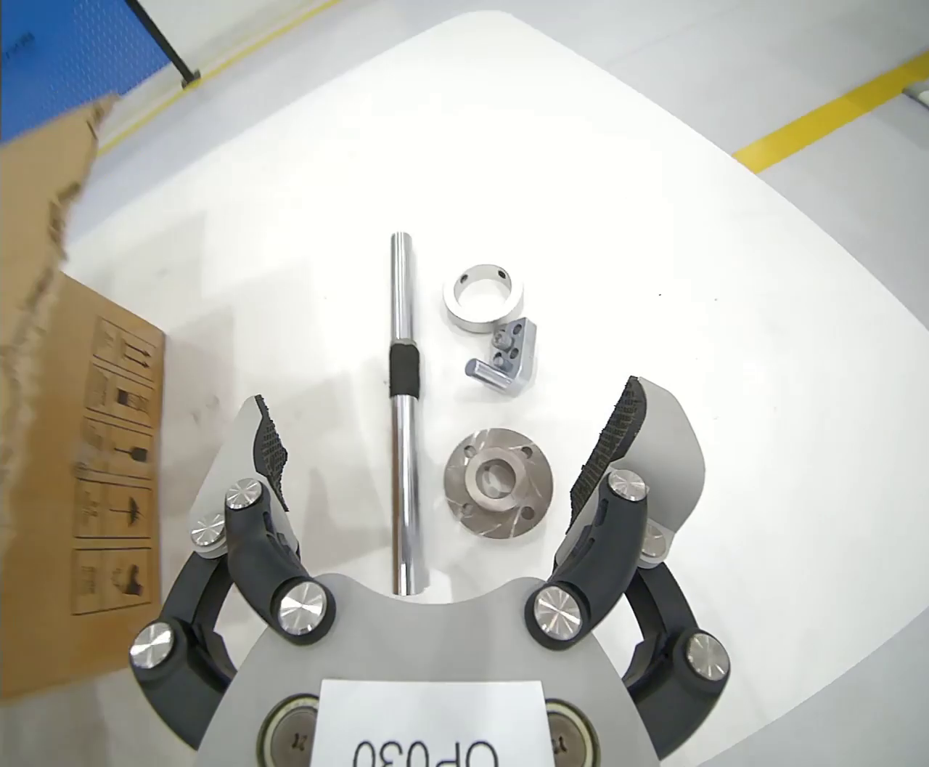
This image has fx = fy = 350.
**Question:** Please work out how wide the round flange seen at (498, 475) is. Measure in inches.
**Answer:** 2.2 inches

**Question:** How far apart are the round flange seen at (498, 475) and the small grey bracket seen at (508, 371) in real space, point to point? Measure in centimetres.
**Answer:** 5.6 centimetres

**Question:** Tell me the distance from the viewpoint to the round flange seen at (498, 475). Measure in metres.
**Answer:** 0.176 metres

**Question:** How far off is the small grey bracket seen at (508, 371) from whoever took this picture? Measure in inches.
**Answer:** 7.6 inches

